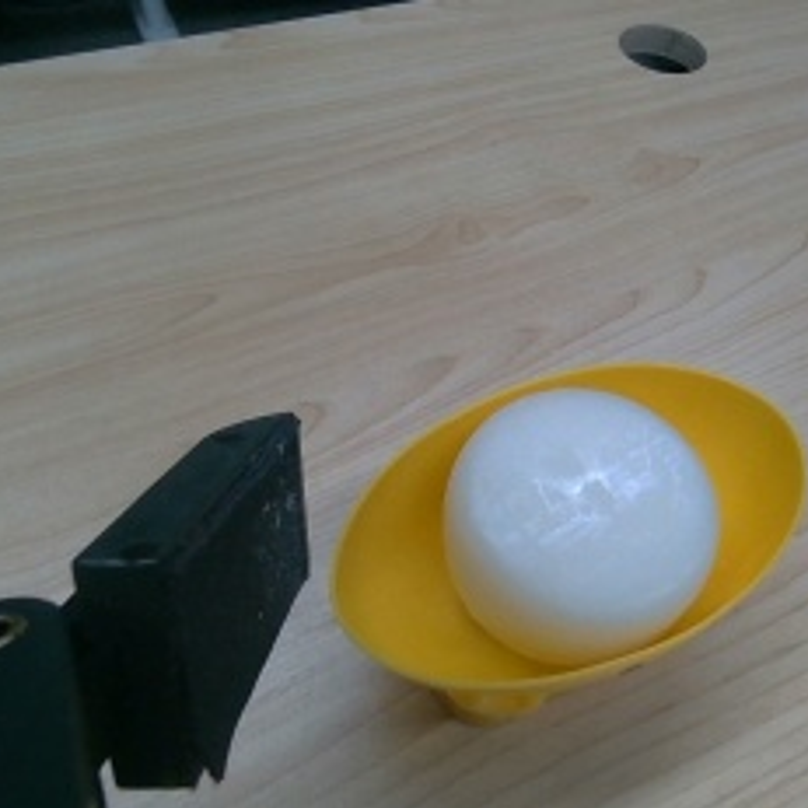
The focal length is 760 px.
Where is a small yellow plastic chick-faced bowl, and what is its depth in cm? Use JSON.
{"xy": [407, 620], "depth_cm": 18.0}
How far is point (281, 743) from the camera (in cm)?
19.8
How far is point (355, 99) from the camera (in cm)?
36.0
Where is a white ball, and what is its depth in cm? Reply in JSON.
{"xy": [582, 505], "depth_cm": 17.3}
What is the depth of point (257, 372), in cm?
26.4
